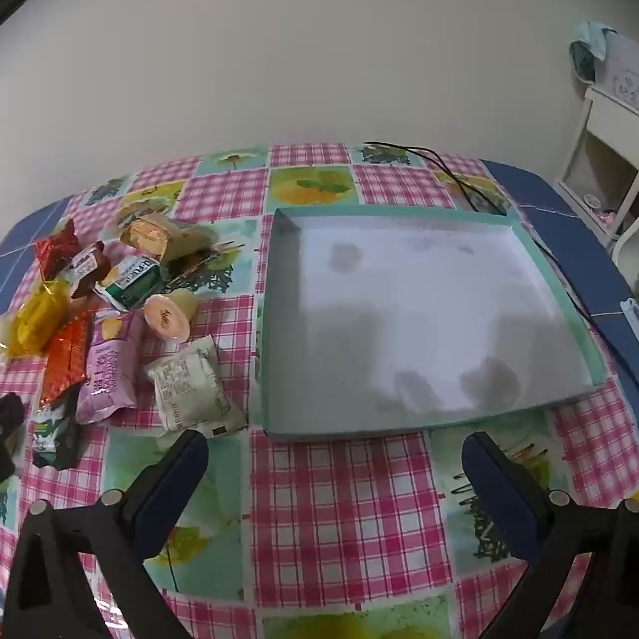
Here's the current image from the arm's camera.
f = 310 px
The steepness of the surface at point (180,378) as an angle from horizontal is 3°.
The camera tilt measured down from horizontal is 48°.
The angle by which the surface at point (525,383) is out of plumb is 85°.
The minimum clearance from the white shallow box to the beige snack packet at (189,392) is 0.012 m.
